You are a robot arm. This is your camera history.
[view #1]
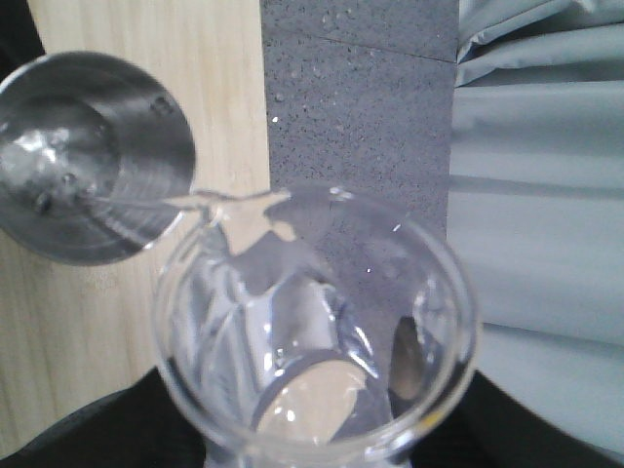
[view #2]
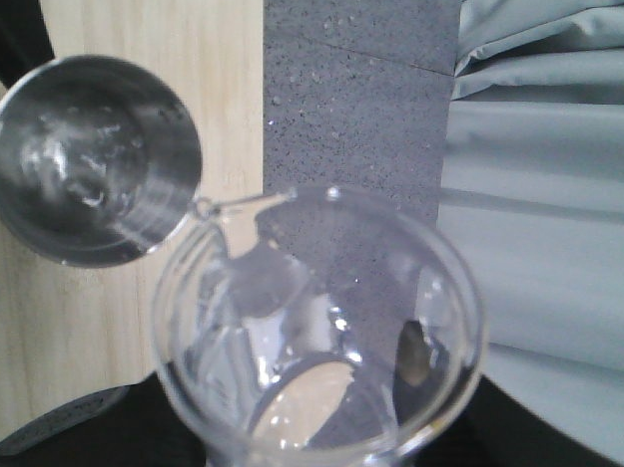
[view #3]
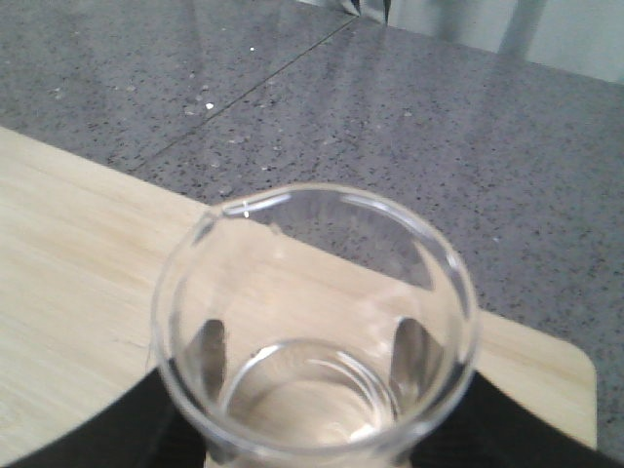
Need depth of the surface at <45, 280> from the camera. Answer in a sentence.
From the viewpoint of this photo, the surface at <45, 280> is 15.9 centimetres away.
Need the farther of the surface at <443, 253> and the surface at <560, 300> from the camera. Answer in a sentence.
Of the surface at <443, 253> and the surface at <560, 300>, the more remote from the camera is the surface at <560, 300>.
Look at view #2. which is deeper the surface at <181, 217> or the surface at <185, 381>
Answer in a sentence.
Of the surface at <181, 217> and the surface at <185, 381>, the one farther from the camera is the surface at <181, 217>.
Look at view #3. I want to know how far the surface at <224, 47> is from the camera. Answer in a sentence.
Relative to the camera, the surface at <224, 47> sits at a depth of 37.0 centimetres.
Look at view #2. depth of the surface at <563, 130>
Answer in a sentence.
The distance from the camera to the surface at <563, 130> is 50.0 centimetres.
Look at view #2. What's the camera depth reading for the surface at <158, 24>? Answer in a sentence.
The camera sees the surface at <158, 24> at a depth of 25.5 centimetres.
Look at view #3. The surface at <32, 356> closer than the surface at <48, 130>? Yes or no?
yes
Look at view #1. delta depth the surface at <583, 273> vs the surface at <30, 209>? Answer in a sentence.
The surface at <583, 273> is more remote from the camera than the surface at <30, 209> by 41.5 centimetres.
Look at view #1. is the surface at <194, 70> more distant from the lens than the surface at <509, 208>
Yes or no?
no
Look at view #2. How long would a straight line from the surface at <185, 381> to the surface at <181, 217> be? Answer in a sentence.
The direct distance between the surface at <185, 381> and the surface at <181, 217> works out to 4.5 centimetres.
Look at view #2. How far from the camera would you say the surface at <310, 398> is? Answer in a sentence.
Measured from the camera, the surface at <310, 398> is 11.5 centimetres away.
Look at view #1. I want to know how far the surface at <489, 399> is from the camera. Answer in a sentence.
The camera is separated from the surface at <489, 399> by 7.9 centimetres.
